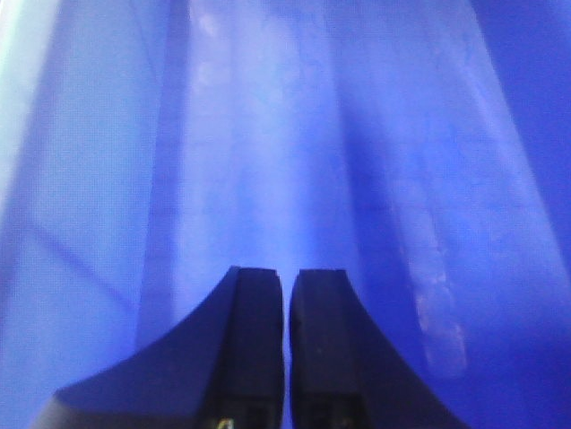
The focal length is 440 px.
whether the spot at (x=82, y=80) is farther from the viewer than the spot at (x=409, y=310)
no

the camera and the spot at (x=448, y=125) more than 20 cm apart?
yes

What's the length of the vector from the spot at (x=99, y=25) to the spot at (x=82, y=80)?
5 cm

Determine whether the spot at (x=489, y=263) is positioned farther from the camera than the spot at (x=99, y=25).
yes

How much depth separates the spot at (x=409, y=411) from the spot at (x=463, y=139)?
32 cm

